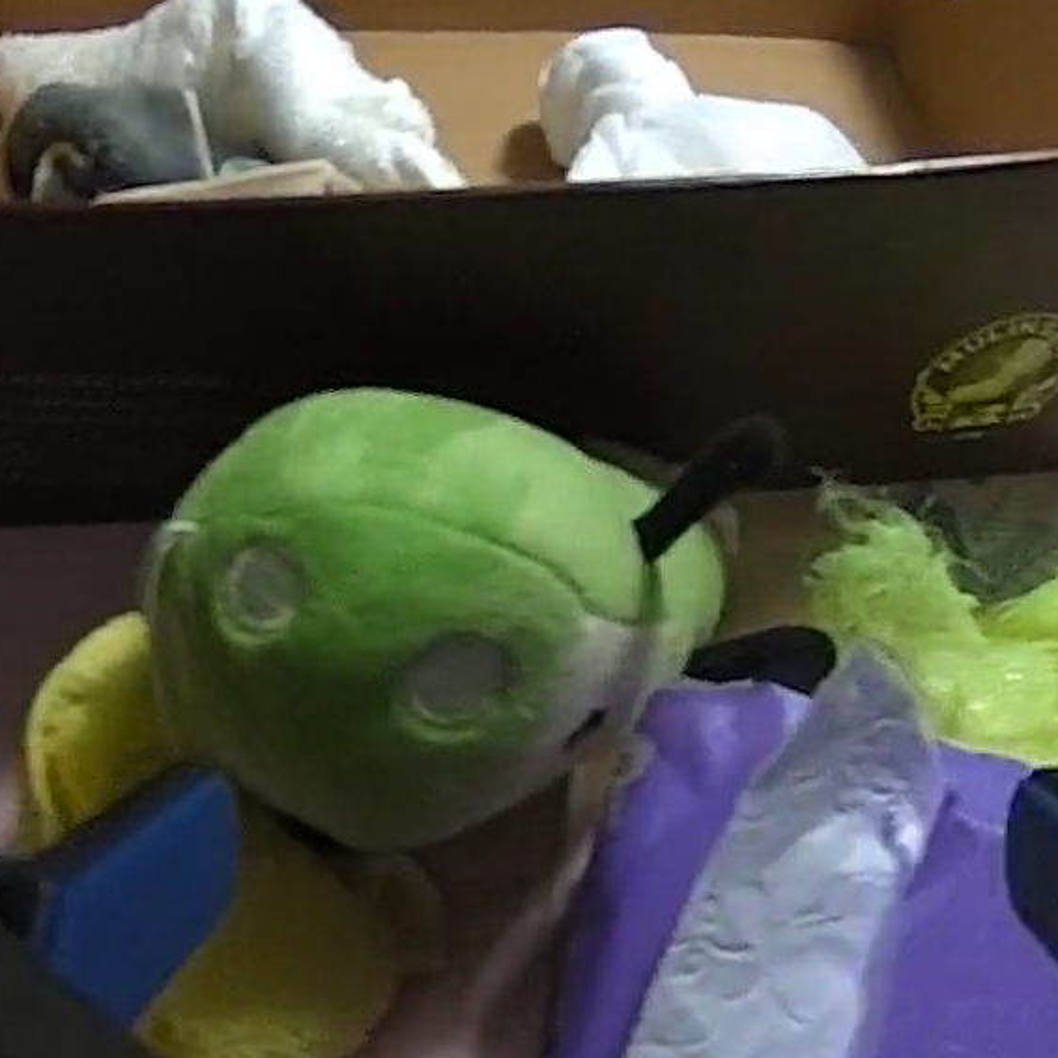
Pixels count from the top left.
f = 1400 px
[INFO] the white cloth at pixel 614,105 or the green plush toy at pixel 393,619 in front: the green plush toy
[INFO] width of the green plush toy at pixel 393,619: 8.8 cm
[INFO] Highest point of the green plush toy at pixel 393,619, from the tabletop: 10.7 cm
